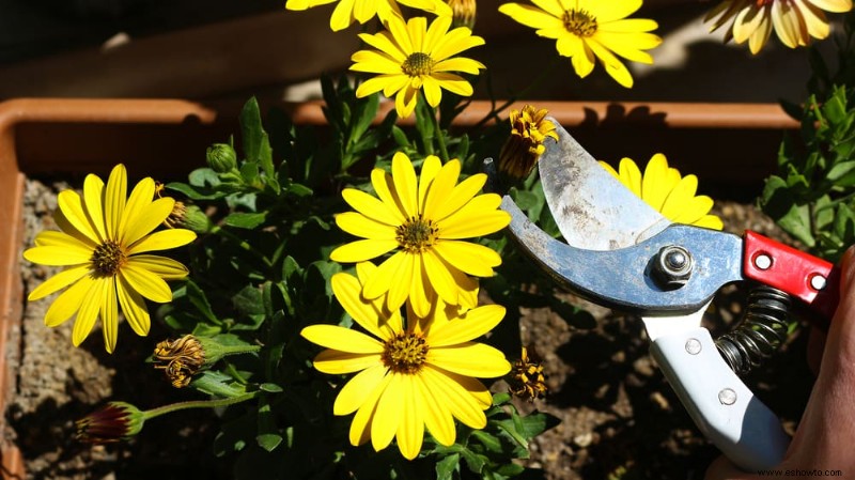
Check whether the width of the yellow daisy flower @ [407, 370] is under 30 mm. No
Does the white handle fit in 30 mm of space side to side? Yes
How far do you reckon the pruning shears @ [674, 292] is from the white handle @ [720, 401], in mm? Approximately 37 mm
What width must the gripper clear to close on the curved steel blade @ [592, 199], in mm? Approximately 25 mm
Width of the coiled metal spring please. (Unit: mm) Approximately 15 mm
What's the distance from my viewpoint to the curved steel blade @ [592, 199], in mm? Approximately 425 mm
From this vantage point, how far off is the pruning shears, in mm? Approximately 409 mm
